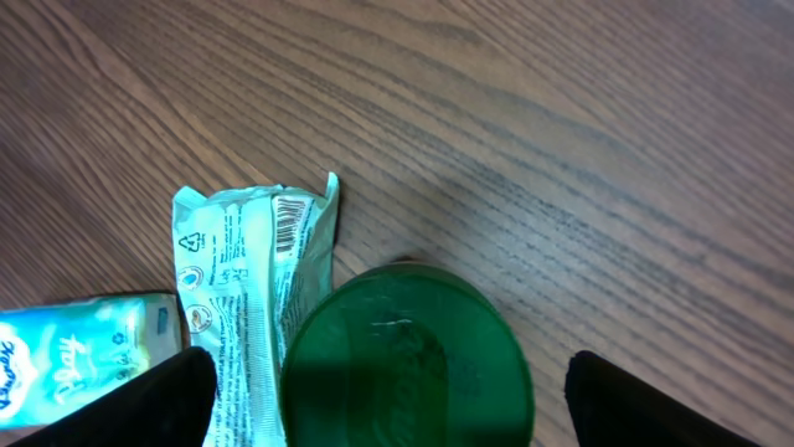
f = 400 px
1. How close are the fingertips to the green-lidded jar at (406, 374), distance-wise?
approx 8 millimetres
